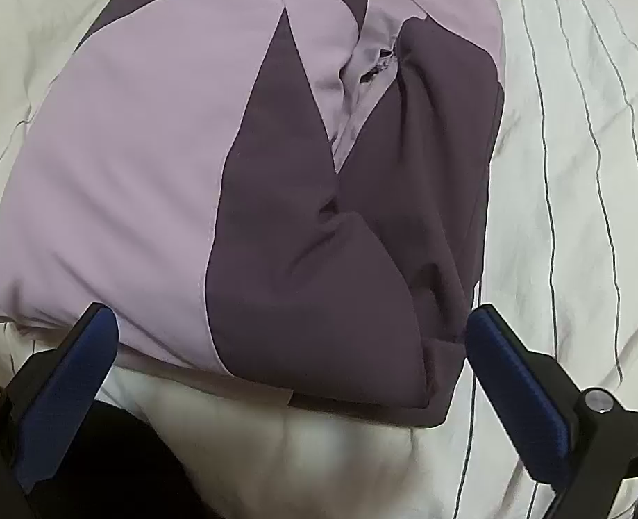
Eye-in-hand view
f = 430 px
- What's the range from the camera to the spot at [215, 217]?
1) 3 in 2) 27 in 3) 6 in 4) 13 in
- 3
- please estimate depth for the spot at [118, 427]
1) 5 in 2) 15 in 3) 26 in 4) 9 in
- 4
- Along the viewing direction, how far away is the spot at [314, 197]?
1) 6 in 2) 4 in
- 1
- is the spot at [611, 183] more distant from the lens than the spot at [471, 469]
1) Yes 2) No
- 1
